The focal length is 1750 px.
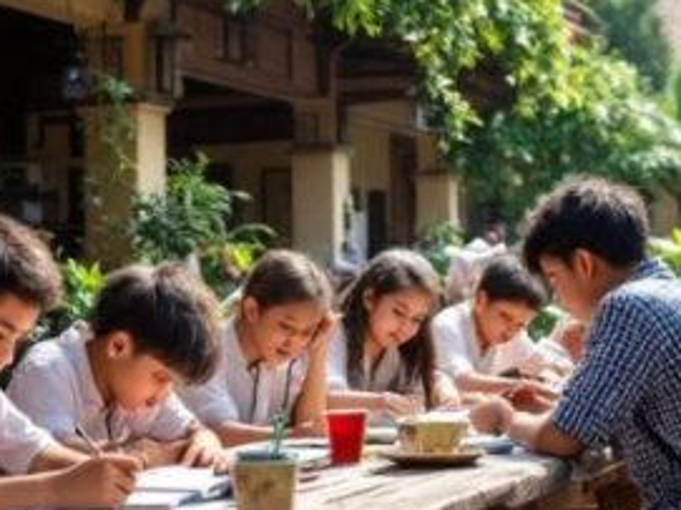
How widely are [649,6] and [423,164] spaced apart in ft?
32.0

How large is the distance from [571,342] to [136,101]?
4091 millimetres

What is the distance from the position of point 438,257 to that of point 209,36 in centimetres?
332

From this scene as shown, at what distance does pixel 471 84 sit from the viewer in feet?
48.9

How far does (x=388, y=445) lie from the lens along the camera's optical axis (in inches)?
147

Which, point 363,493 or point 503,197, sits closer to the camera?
point 363,493

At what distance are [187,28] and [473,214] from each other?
10.6 meters

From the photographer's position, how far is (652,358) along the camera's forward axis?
3527 millimetres

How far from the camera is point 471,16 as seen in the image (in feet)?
33.5

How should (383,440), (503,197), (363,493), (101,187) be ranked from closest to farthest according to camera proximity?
(363,493), (383,440), (101,187), (503,197)

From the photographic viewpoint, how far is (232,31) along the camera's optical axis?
447 inches

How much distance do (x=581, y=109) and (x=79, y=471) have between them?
12.8m

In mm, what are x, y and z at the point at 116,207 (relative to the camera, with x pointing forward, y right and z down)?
(9351, -1199, -257)

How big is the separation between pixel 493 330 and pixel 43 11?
13.9 ft

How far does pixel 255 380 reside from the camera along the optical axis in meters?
4.42

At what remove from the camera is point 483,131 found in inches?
604

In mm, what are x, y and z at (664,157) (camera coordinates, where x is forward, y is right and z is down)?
(18266, 3244, -994)

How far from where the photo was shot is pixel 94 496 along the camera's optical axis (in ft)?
8.43

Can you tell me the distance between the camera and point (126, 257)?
911 centimetres

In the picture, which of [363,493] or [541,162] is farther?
[541,162]

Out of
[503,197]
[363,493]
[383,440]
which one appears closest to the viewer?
[363,493]

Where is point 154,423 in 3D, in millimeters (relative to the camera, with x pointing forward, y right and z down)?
(3836, -408, 371)

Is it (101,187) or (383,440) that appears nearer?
(383,440)
